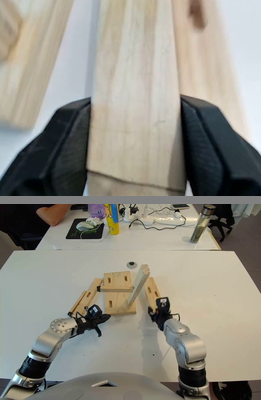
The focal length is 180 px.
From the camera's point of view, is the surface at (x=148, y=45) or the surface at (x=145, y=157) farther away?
The surface at (x=148, y=45)
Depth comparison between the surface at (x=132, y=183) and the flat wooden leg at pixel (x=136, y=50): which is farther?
The flat wooden leg at pixel (x=136, y=50)
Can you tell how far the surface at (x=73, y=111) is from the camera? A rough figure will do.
0.07 metres
